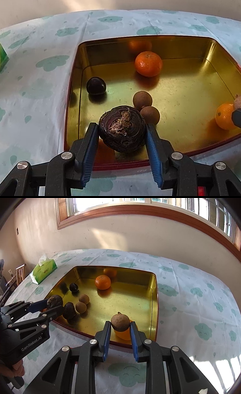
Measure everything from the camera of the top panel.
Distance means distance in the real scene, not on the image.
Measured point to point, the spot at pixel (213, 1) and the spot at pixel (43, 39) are 66.1 cm apart.
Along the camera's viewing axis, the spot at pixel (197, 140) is 16.2 cm out.
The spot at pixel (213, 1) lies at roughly 45.1 cm from the camera.
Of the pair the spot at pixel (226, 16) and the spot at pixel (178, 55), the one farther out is the spot at pixel (226, 16).
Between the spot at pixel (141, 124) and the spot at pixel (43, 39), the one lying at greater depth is the spot at pixel (43, 39).
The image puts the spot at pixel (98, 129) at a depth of 11.8 cm.
